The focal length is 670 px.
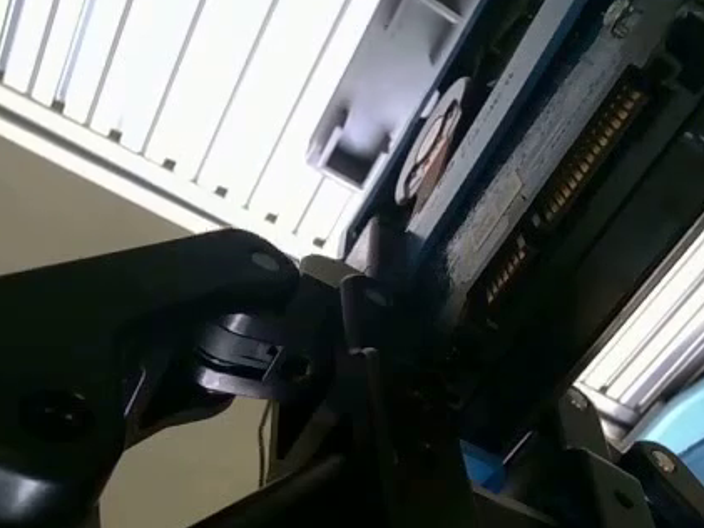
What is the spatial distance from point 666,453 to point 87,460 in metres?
0.10

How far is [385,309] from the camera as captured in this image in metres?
0.12

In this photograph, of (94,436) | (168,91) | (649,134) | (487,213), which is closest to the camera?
(94,436)

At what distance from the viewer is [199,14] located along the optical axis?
0.45 meters

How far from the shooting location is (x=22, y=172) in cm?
141.1

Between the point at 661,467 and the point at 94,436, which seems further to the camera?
the point at 661,467

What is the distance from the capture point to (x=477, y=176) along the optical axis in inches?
5.41

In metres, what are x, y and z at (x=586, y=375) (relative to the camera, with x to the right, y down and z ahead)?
(0.199, 0.094, 0.542)

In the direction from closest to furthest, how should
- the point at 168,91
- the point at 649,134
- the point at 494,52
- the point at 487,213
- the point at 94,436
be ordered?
the point at 94,436
the point at 649,134
the point at 487,213
the point at 494,52
the point at 168,91

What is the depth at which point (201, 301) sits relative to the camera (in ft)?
0.32

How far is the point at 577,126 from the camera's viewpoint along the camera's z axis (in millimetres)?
105

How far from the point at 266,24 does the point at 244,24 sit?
1.4 cm

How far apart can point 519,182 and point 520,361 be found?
3.2 centimetres

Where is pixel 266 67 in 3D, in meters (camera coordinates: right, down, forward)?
(-0.056, -0.130, 0.460)

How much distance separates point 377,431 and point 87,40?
45.1cm

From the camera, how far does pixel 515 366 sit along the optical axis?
11.4 cm

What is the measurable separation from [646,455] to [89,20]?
45.4 centimetres

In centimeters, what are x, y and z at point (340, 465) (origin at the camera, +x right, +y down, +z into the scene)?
(-0.2, 2.7, 8.8)

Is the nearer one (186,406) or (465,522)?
(465,522)

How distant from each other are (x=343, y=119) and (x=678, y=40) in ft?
1.24

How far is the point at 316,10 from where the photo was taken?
441 millimetres

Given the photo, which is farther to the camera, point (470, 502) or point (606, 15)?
point (606, 15)

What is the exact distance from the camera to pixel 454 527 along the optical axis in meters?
0.07
